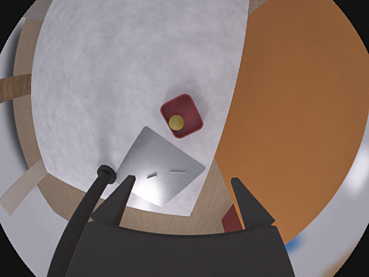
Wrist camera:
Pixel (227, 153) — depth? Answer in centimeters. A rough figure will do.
Looks like 96 cm.
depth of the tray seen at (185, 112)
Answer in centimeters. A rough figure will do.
Maybe 36 cm.
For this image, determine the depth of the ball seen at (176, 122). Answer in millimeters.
Maybe 330 mm.
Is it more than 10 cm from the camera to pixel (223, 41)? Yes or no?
yes
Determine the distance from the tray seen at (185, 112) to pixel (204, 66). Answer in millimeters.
Just about 145 mm.
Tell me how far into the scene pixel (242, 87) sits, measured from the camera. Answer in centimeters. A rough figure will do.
Pixel (242, 87) sits about 85 cm away.
